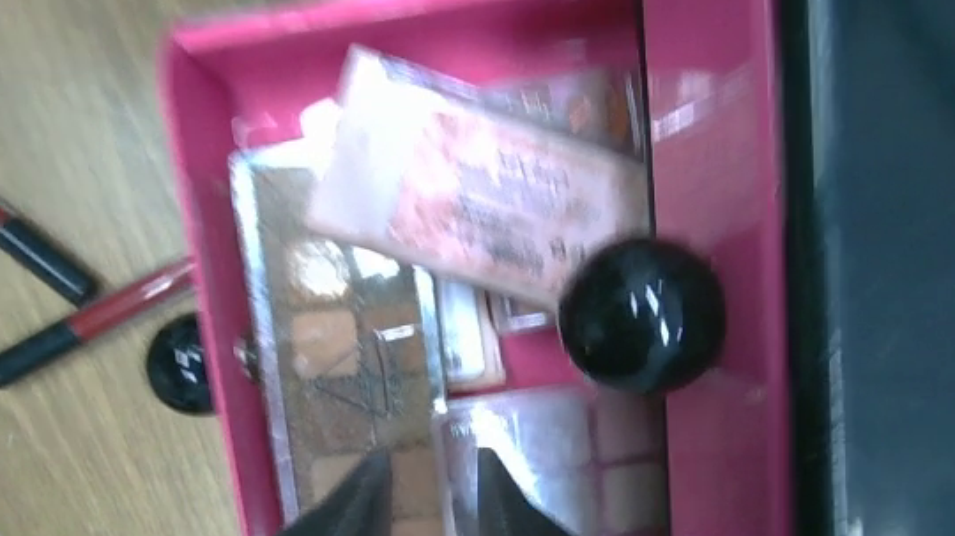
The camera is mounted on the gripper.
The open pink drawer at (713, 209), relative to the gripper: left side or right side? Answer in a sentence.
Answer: For the open pink drawer at (713, 209), it's right.
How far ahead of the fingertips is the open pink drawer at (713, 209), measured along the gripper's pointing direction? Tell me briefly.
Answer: 2.0 centimeters or so.
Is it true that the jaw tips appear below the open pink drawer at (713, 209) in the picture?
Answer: Yes.
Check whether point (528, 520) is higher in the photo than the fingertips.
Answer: No.
